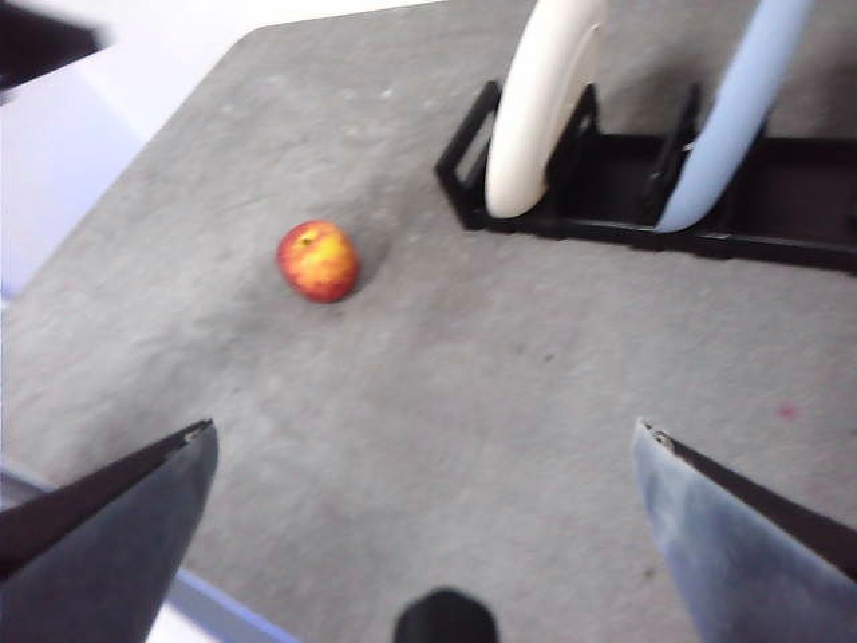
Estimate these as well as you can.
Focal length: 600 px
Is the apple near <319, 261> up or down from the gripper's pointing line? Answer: down
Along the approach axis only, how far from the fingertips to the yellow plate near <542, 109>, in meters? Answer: approx. 0.317 m
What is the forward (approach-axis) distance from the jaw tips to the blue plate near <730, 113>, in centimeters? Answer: approx. 22.9 cm
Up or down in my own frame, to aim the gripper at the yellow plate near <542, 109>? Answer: up
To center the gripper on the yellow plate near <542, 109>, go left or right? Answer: right
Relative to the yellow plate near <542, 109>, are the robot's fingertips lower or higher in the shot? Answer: lower
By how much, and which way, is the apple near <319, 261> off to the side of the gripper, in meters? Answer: 0.107 m left
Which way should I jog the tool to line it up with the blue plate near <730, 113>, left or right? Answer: right
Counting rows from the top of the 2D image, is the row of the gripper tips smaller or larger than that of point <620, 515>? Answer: smaller
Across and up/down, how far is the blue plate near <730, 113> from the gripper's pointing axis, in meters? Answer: 0.157 m right, 0.058 m up
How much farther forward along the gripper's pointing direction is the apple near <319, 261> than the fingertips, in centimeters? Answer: approx. 40.9 cm
